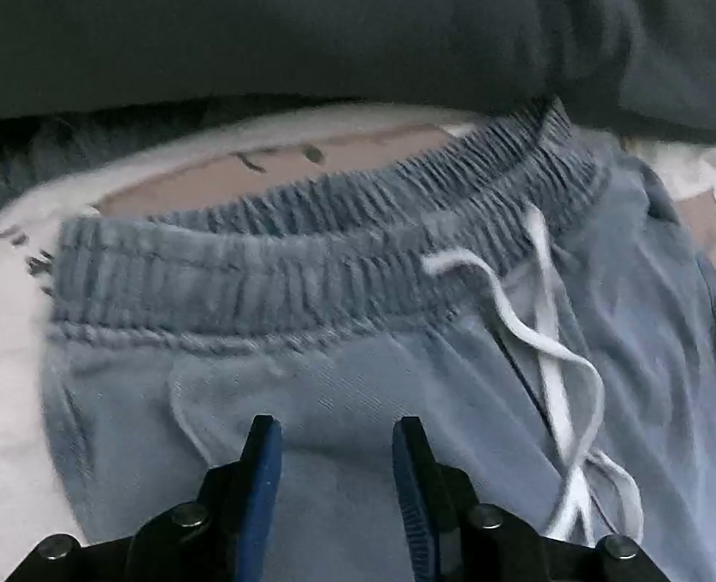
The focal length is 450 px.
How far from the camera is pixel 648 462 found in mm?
161

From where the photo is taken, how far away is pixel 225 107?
183 millimetres

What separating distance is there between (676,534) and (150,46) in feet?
1.01

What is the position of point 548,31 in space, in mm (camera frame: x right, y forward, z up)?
(97, 187, 132)

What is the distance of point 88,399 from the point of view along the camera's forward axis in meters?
0.13

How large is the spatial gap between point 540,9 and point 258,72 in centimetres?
13.8

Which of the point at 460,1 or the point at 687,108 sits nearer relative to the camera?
the point at 460,1

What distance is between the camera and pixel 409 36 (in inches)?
6.92

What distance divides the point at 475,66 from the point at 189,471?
21.5 cm

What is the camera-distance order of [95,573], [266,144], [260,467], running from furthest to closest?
[266,144], [260,467], [95,573]

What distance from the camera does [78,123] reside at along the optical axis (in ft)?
0.52

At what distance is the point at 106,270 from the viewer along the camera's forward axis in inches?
5.33

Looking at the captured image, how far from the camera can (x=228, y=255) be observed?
0.15m

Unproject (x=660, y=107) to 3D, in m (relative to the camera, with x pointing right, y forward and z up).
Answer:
(0.215, 0.249, 0.133)

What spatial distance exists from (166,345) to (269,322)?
0.117 ft

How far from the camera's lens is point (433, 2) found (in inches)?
6.43

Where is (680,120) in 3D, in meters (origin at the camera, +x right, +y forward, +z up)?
(0.250, 0.266, 0.134)

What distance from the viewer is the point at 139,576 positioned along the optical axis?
56 mm

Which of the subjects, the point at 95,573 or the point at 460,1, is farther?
the point at 460,1

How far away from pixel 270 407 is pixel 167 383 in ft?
0.11

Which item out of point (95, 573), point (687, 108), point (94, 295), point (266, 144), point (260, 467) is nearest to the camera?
point (95, 573)

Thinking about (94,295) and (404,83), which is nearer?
(94,295)

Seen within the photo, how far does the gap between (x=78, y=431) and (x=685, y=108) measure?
1.329 ft
